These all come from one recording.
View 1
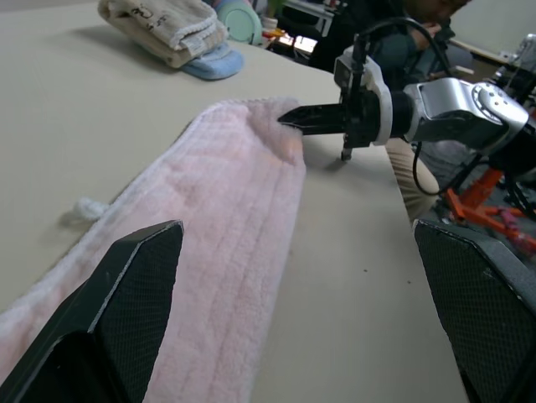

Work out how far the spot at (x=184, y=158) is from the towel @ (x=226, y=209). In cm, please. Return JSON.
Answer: {"estimate_cm": 6.9}
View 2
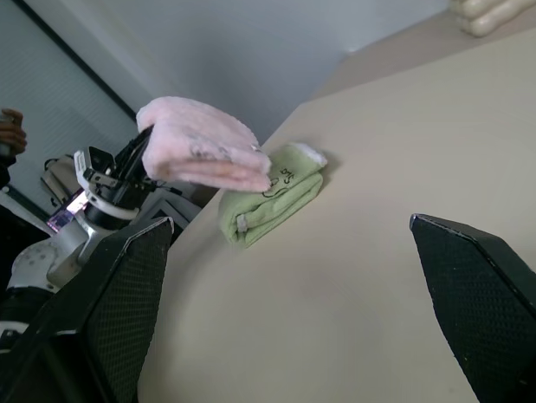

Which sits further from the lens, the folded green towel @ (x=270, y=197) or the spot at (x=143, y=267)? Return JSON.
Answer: {"estimate": "folded green towel @ (x=270, y=197)"}
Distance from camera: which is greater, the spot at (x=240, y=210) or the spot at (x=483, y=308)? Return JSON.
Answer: {"estimate": "spot at (x=240, y=210)"}
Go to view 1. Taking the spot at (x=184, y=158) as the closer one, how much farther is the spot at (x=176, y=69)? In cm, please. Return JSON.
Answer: {"estimate_cm": 20.6}
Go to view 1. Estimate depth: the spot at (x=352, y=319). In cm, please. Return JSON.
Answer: {"estimate_cm": 21.0}
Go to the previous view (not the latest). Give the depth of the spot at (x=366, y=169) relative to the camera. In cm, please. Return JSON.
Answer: {"estimate_cm": 40.0}
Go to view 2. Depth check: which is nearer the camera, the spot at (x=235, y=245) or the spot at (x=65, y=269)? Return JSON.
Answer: {"estimate": "spot at (x=65, y=269)"}
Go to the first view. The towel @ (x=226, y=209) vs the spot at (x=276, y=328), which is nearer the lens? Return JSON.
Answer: {"estimate": "spot at (x=276, y=328)"}
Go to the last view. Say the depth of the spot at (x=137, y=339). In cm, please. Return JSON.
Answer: {"estimate_cm": 7.3}
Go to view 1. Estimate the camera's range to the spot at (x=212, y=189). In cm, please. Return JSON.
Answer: {"estimate_cm": 26.1}
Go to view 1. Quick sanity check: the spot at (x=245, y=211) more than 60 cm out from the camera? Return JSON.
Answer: {"estimate": false}
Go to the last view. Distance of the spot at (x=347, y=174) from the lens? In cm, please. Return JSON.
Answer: {"estimate_cm": 43.8}
